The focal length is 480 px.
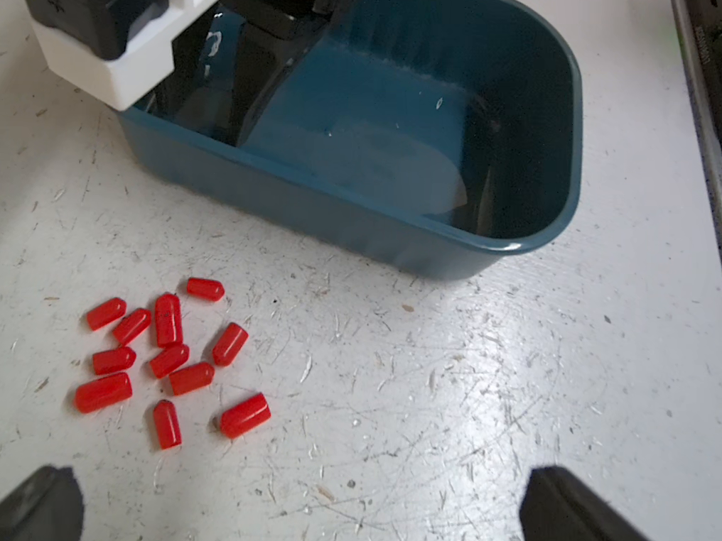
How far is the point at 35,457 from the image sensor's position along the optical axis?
192 mm

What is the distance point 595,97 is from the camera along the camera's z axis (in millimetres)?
365

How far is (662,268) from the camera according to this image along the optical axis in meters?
0.316

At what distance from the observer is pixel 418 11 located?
302 mm

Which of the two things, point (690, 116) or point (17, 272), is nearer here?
point (17, 272)

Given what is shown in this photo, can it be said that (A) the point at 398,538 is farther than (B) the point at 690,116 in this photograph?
No

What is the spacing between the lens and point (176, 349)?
0.711ft

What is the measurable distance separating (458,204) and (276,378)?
0.144 m

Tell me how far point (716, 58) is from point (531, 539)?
44.0 cm

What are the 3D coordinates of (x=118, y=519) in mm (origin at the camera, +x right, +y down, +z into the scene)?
(-99, 94, 193)

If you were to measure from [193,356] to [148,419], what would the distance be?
0.103 feet

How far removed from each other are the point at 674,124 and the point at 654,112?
1.6 centimetres

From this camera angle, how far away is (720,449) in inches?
10.95

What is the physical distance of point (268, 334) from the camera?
23.7 centimetres

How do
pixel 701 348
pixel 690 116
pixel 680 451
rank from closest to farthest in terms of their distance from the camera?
pixel 680 451 → pixel 701 348 → pixel 690 116

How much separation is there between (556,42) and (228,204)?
20.5 cm

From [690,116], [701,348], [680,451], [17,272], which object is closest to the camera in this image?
[17,272]

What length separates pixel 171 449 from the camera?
207mm

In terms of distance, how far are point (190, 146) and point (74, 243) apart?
82 millimetres

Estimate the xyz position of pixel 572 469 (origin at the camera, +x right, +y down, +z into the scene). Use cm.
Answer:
(9.9, 8.7, 25.3)

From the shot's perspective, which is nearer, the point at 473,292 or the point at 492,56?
the point at 473,292

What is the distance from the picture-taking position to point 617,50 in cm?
39.4

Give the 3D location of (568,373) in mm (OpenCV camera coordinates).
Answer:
(106, 48, 271)
